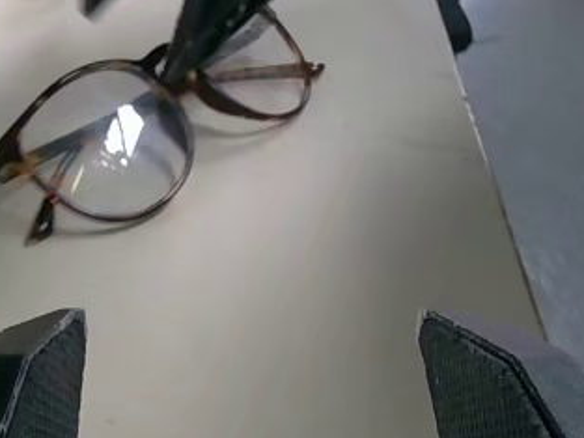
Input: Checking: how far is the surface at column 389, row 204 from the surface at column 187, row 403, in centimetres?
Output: 9.4
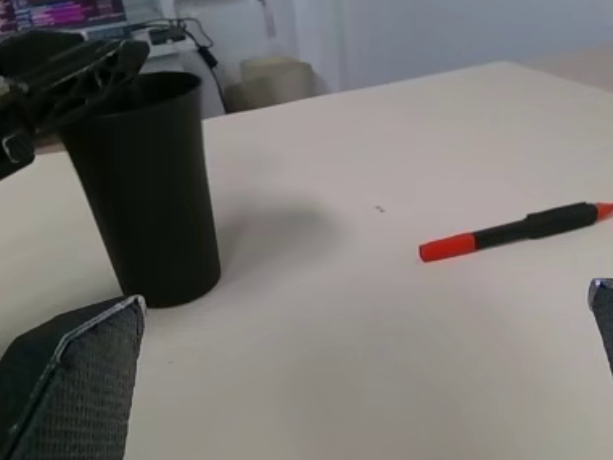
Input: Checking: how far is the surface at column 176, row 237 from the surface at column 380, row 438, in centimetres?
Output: 15.1
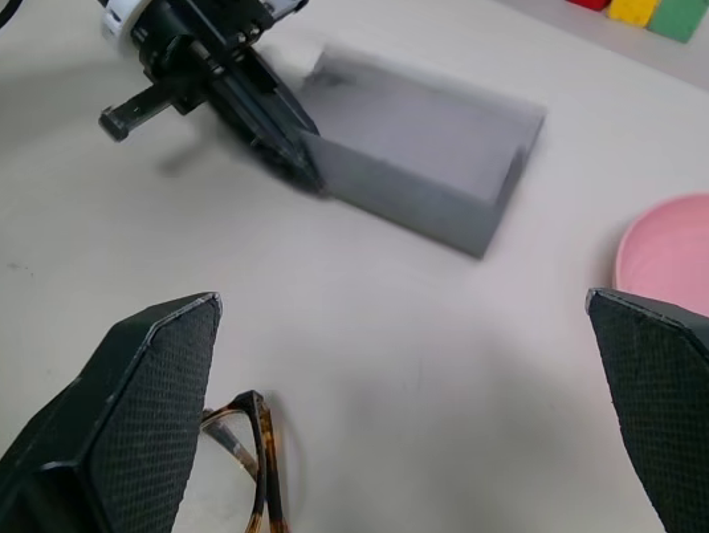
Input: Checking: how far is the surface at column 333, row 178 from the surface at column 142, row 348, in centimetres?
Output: 20.9
